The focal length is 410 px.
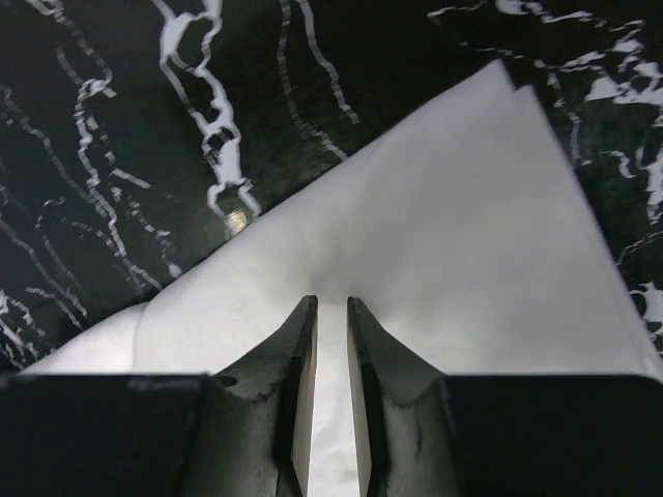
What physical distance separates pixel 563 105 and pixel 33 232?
23.7 centimetres

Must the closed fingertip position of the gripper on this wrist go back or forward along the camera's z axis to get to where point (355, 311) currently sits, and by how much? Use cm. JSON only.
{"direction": "back", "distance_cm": 2.3}

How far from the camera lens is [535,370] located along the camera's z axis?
14.2cm

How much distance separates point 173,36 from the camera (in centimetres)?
13.5

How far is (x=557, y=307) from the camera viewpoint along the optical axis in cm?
13.2

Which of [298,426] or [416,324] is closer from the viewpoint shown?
[298,426]

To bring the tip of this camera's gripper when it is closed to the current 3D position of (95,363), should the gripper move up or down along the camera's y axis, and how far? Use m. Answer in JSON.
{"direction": "down", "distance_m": 0.038}

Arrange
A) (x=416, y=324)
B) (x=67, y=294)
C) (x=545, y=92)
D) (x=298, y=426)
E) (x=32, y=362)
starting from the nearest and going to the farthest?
(x=298, y=426) < (x=545, y=92) < (x=416, y=324) < (x=67, y=294) < (x=32, y=362)

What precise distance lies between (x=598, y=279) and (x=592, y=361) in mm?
31

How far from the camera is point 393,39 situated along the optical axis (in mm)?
116

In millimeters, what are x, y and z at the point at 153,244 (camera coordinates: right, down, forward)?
(-82, -4, 182)

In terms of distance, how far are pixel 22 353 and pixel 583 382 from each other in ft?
1.076

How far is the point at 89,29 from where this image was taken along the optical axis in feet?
0.470

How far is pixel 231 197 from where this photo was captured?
15.7cm

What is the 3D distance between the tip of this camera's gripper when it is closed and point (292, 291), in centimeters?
1.7

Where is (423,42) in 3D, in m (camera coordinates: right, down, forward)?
(0.025, -0.059, 0.114)

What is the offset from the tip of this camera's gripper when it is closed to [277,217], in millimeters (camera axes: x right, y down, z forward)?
(-20, -32, 1)

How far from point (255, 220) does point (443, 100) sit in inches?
3.20

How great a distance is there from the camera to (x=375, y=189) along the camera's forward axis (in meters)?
0.134

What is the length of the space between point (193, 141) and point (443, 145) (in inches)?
3.59

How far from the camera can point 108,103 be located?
0.508 feet

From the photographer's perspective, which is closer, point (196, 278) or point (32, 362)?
point (196, 278)

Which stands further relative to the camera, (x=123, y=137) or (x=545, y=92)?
(x=123, y=137)

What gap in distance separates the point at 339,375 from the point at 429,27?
5.07 inches

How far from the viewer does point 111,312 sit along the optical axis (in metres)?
0.214

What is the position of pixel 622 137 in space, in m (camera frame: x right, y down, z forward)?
(0.078, -0.032, 0.110)

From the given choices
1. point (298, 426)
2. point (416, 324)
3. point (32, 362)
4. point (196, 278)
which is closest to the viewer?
point (298, 426)
